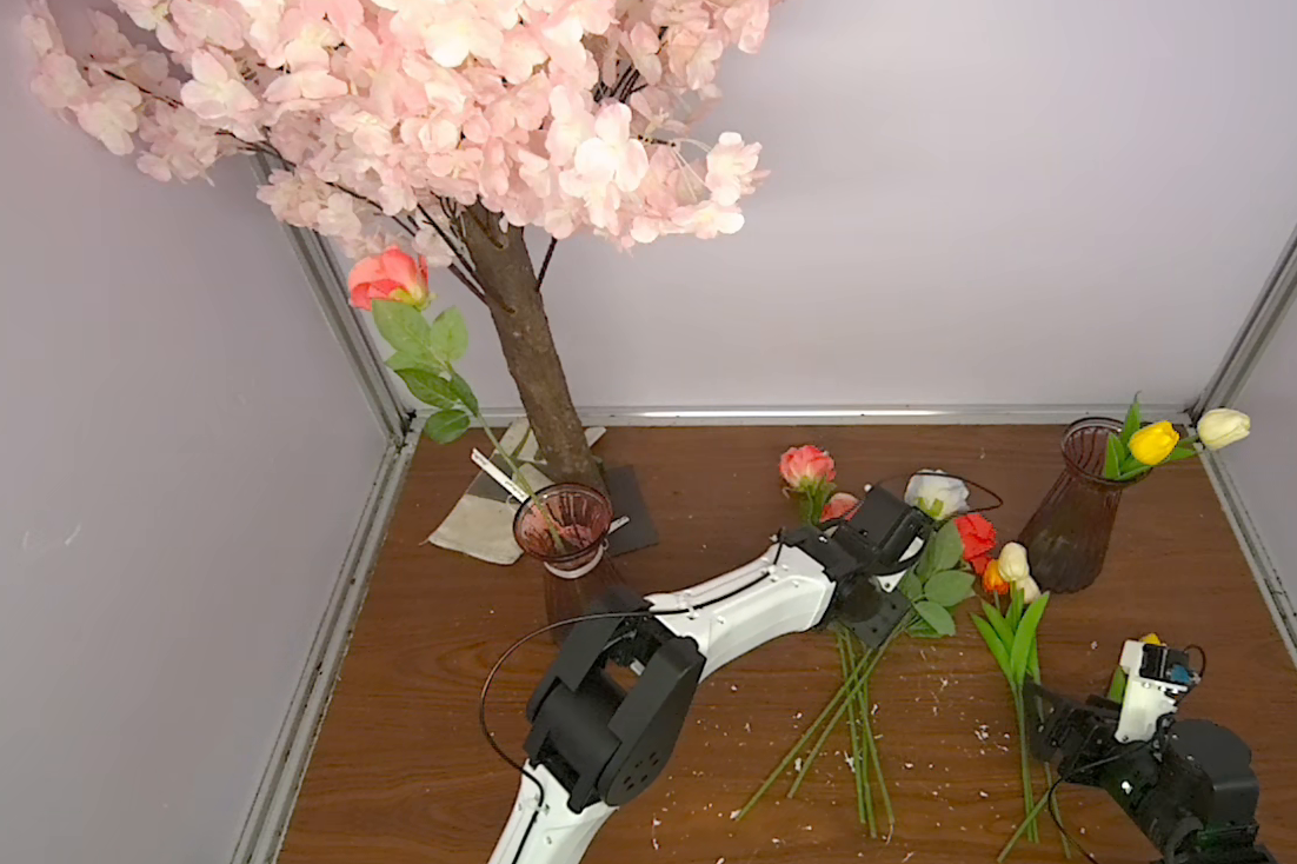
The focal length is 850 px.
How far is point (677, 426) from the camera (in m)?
1.26
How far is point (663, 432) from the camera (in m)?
1.24
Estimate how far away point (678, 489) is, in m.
1.16
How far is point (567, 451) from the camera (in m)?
0.99
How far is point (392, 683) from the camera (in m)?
0.99
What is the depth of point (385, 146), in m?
0.56
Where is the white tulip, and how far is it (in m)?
(1221, 427), 0.821 m
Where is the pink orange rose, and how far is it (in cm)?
(424, 345), 78.7 cm
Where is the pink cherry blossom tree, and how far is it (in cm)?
(491, 91), 52.5 cm
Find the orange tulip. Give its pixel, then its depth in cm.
(993, 576), 101.6 cm
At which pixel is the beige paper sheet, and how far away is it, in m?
(476, 520), 1.120 m
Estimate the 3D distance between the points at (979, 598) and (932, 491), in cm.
14.4
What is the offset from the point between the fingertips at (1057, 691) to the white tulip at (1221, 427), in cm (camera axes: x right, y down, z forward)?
14.4, -26.2, -3.7
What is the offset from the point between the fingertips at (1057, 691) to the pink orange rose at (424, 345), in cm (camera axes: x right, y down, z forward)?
-60.9, -33.6, -7.1
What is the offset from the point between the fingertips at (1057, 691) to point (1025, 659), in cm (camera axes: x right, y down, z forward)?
-0.1, -1.3, 9.6
